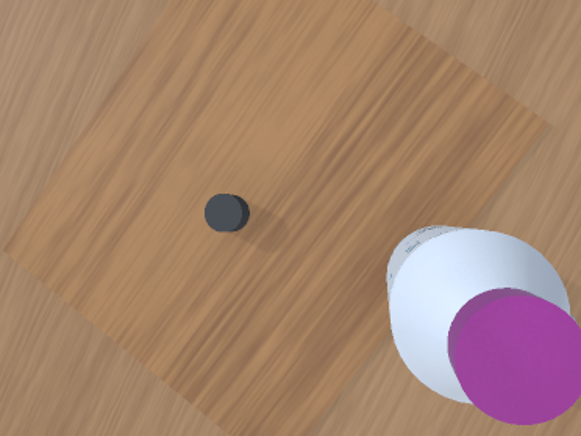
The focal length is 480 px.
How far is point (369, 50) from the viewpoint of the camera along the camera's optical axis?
273 millimetres

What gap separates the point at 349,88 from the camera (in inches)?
10.83

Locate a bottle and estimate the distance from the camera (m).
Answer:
(494, 332), 0.108 m

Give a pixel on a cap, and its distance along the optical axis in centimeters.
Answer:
(227,213), 27.2 centimeters

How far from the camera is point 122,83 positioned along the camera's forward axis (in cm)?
30.1

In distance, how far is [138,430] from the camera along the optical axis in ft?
0.988

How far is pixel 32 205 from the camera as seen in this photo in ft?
1.032

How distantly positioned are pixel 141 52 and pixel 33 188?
10.9 cm

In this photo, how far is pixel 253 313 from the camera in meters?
0.285

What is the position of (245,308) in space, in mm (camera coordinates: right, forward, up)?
(-26, 286, -53)

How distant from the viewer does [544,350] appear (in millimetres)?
106

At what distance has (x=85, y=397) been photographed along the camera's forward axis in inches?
12.12

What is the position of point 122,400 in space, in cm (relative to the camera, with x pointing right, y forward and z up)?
(-10.3, 30.3, -11.3)

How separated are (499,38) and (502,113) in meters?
0.042
